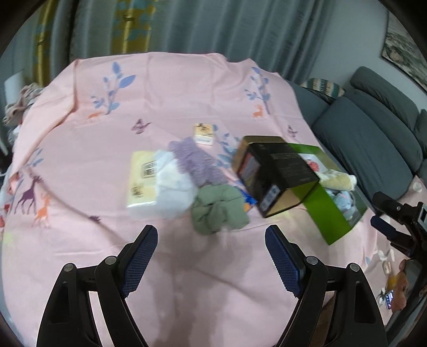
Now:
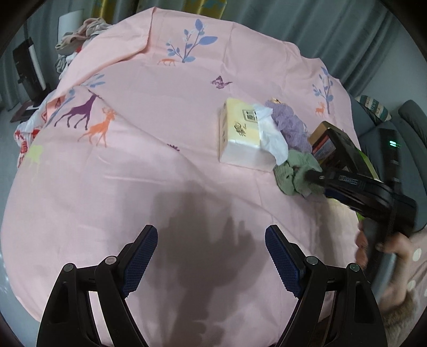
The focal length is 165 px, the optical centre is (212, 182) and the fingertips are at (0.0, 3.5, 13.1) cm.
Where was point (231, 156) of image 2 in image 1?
[139, 215]
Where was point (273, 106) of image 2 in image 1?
[175, 147]
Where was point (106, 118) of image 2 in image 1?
[44, 204]
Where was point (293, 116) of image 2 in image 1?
[192, 154]
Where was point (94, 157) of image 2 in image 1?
[44, 239]
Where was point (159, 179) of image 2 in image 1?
[88, 250]
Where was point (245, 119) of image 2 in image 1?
[142, 177]
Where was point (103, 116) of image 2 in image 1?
[42, 202]
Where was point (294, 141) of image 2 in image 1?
[199, 179]
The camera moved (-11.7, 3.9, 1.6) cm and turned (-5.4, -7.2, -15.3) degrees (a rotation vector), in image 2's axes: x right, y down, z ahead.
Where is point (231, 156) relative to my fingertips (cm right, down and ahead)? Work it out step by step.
Same point in image 1: (139, 215)
Lens distortion: too large to triangulate
Estimated depth ≈ 23.3 cm
Right of the camera = (x − centre x) × depth ÷ focal length = (231 − 212) × 23.3 ÷ 165 = 2.7 cm
Down from the camera = (y − centre y) × depth ÷ focal length = (156 − 182) × 23.3 ÷ 165 = -3.7 cm
Offset = (right, down, depth) − fingertips = (2.7, -3.7, 23.3) − (0.0, 3.5, 13.1) = (2.7, -7.2, 10.2) cm
Between the fingers? no
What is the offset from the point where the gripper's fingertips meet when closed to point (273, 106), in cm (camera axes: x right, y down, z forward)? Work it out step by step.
Same point in image 1: (175, 147)
Lens distortion: too large to triangulate
Estimated depth ≈ 25.0 cm
Right of the camera ≈ 10.7 cm
Down from the camera ≈ -13.4 cm
Offset = (right, down, depth) − fingertips = (10.7, -13.4, 25.0) − (0.0, 3.5, 13.1) = (10.7, -16.9, 11.9) cm
Between the fingers? no
